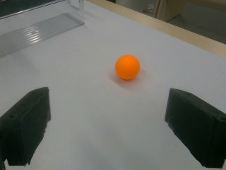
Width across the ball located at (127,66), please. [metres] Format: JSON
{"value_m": 0.040}
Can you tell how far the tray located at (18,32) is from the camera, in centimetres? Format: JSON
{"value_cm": 34.5}
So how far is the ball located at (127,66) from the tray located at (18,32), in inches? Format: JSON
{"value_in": 10.3}
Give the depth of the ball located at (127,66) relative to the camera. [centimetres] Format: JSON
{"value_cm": 24.0}
